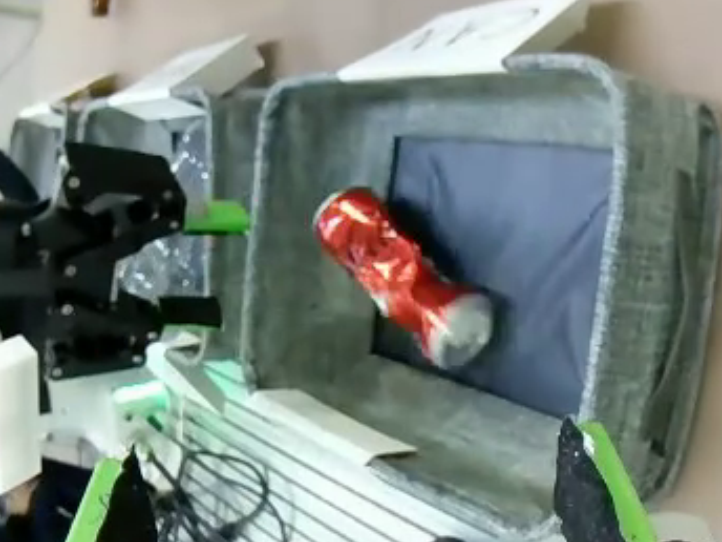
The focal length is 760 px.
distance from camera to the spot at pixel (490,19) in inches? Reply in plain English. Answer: The spot at pixel (490,19) is at a depth of 16.0 inches.
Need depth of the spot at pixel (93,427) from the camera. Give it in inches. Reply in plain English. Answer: As far as I can tell, the spot at pixel (93,427) is 41.8 inches from the camera.
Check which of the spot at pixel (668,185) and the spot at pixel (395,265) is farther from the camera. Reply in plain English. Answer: In terms of distance to the camera, between the spot at pixel (668,185) and the spot at pixel (395,265) the larger belongs to the spot at pixel (395,265).
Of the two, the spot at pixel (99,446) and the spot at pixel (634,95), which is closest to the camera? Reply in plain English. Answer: When the spot at pixel (99,446) and the spot at pixel (634,95) are compared by distance to the camera, the closer is the spot at pixel (634,95).
